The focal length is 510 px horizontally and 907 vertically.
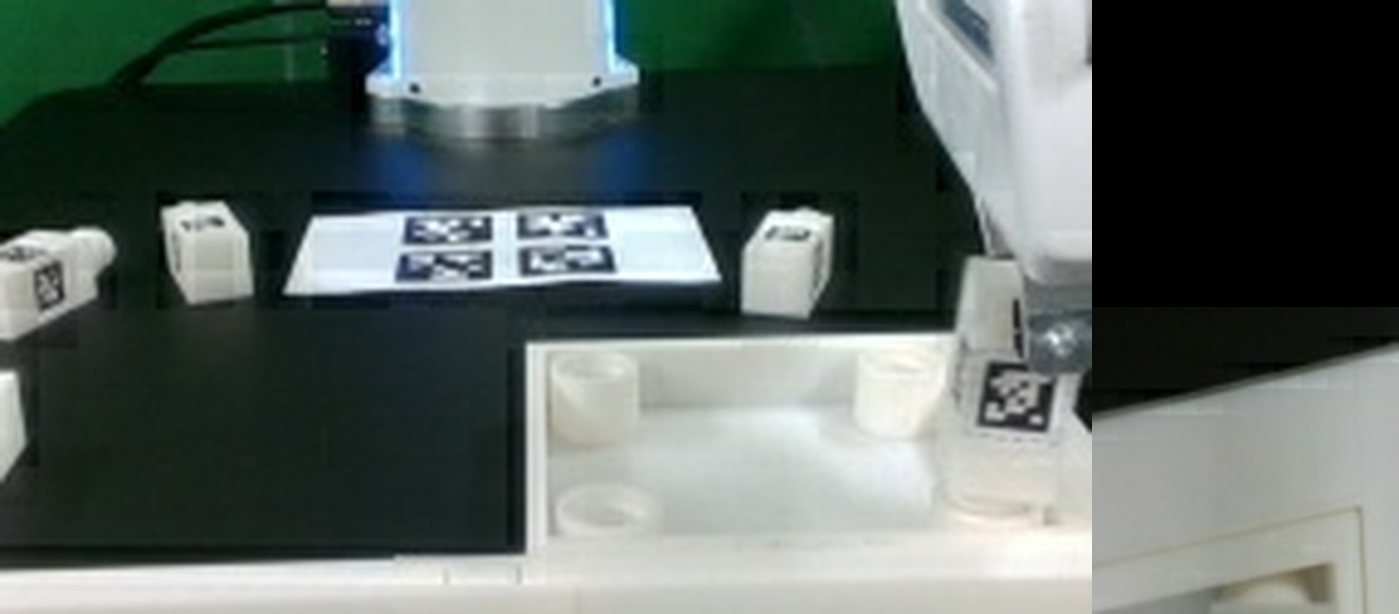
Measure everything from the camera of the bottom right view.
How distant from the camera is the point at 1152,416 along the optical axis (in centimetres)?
12.8

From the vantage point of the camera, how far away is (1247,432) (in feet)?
0.42

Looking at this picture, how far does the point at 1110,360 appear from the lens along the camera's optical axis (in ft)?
0.51

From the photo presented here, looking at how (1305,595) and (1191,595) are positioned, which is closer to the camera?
(1305,595)

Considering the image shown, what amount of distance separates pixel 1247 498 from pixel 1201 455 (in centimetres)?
1.3

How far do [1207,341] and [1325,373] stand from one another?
4.2 cm

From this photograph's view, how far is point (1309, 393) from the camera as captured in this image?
12.7 cm

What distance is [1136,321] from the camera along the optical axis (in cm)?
15.4

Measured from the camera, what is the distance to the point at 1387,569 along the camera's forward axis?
0.423ft

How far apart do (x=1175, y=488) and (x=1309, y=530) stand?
0.112 ft

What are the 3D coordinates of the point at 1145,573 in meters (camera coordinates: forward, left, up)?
(0.130, 0.025, -0.016)

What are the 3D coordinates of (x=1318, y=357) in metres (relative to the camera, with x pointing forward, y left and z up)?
(0.154, -0.022, 0.017)

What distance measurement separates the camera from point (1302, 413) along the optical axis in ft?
0.42

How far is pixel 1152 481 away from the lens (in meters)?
0.13

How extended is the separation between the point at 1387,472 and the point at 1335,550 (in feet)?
0.06

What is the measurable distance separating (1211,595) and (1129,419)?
44mm

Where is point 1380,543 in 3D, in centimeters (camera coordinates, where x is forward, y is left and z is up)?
(12.9, -3.4, -1.2)

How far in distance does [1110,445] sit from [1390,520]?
7.1 centimetres

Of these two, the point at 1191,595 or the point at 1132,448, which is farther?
the point at 1191,595

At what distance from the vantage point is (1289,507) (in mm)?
129

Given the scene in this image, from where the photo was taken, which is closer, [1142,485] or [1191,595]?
[1142,485]
